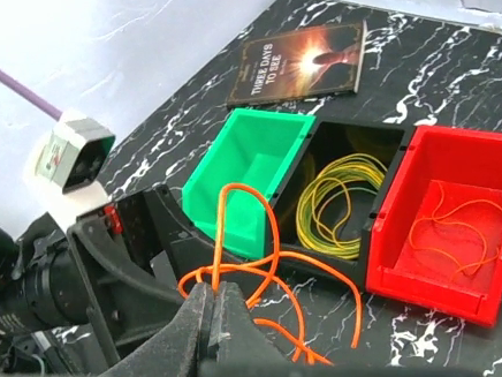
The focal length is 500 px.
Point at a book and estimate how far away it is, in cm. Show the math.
Pixel: (303, 62)
Edge pixels: (239, 71), (363, 55)
Size in pixels = √((363 − 239)² + (71 − 55)²) = 125 px
Physical size ≈ 20.3 cm
Depth = focal length × physical size ÷ size in pixels = 500 × 20.3 ÷ 125 = 81.2 cm
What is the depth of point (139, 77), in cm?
88.0
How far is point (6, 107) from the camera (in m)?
0.760
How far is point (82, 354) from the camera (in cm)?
62.9
